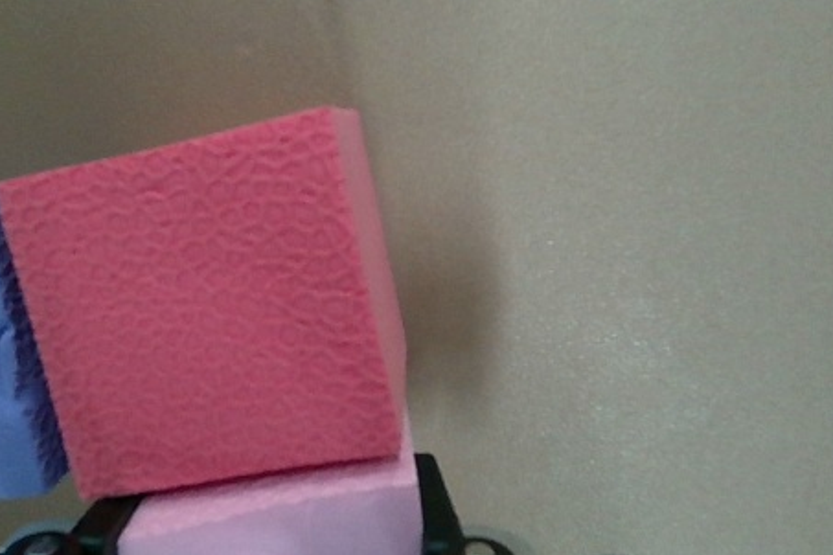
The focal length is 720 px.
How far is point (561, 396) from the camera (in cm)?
17.3
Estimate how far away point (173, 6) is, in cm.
17.0
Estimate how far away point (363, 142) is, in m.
0.16
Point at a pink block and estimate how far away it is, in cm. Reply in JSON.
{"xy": [206, 280], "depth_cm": 11.8}
